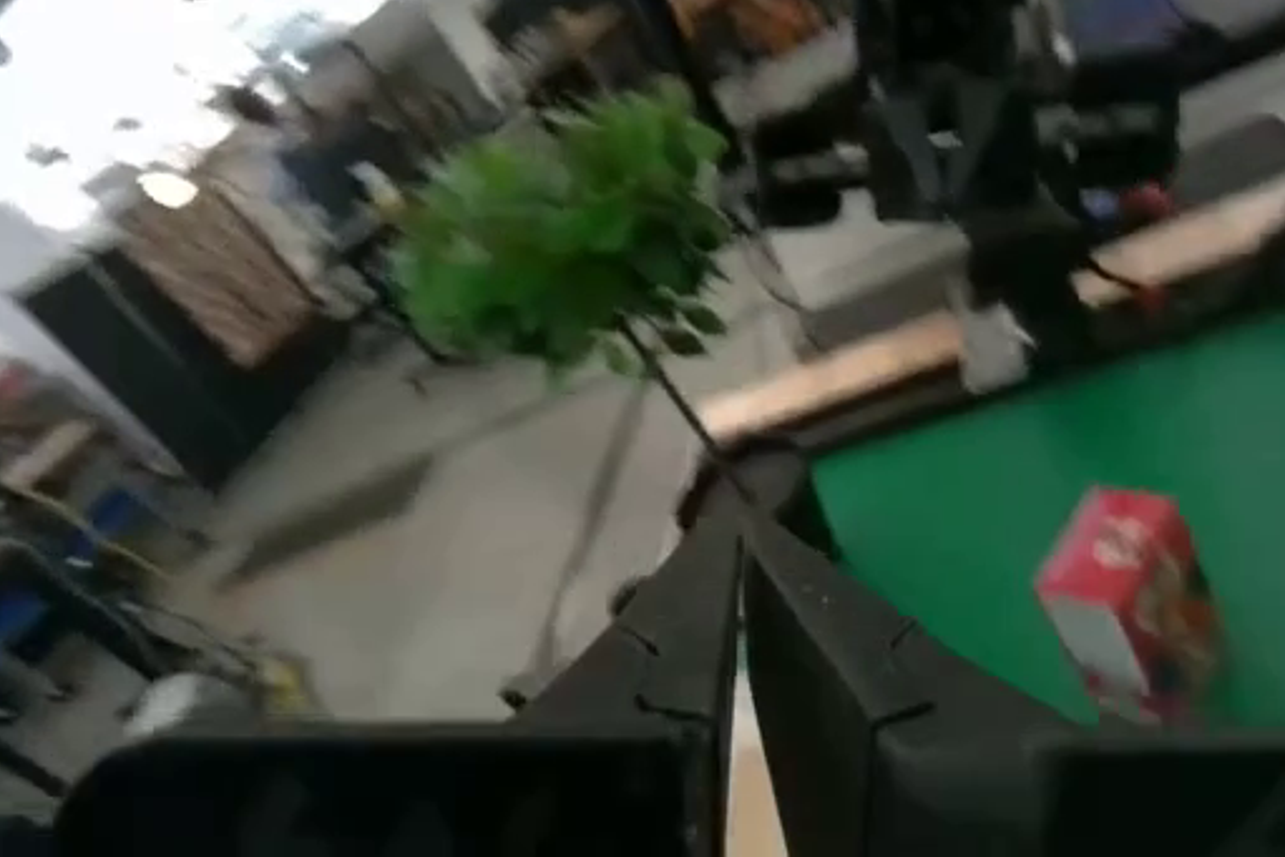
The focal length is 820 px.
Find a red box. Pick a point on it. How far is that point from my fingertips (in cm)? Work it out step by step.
Where the fingertips would meet: pixel (739, 554), depth ≈ 11.0 cm
Red box: pixel (1122, 591), depth ≈ 38.0 cm
Ahead = object depth − fingertip depth = 38.0 − 11.0 = 27.0 cm
Right of the fingertips ≈ 20.6 cm
Down from the fingertips ≈ 6.5 cm
Straight-line distance = √(ahead² + right² + down²) = √(27.0² + 20.6² + 6.5²) = 34.6 cm
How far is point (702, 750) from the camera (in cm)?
4.3
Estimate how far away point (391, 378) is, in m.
5.281
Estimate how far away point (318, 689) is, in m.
2.793
